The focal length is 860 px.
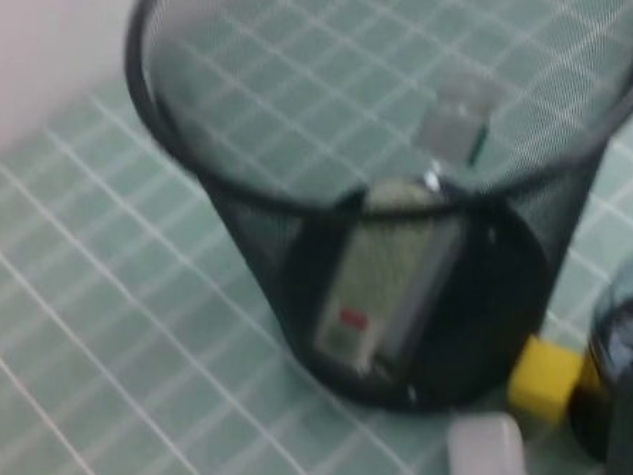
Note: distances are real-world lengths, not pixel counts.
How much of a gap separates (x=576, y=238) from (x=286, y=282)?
0.794ft

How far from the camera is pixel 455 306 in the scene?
0.447 metres

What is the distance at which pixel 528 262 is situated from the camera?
427 millimetres

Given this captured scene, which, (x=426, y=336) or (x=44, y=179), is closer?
(x=426, y=336)

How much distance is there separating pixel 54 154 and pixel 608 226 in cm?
43.8

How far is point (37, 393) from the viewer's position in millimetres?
591

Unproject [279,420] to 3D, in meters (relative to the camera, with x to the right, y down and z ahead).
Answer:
(-0.024, 0.117, 0.548)

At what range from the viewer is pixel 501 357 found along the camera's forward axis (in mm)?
499

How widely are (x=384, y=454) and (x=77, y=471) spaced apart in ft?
0.643

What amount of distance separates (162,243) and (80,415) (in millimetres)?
140

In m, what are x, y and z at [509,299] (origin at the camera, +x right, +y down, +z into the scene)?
(0.102, 0.033, 0.451)

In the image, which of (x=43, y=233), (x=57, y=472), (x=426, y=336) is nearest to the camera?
(x=426, y=336)

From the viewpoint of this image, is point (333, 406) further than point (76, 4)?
No

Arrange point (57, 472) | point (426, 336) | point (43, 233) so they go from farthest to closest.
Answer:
1. point (43, 233)
2. point (57, 472)
3. point (426, 336)

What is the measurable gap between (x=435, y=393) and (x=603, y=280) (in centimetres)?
14.8

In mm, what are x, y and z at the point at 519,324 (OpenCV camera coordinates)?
(114, 49, 477)

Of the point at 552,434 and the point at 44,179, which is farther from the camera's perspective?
the point at 44,179

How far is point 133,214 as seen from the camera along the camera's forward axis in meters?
0.667

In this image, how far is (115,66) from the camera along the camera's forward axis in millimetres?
754

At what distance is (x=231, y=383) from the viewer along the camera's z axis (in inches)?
22.42

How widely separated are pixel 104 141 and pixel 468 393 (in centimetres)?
37.4

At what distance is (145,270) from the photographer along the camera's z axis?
63.4cm

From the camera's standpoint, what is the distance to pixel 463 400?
0.524 m
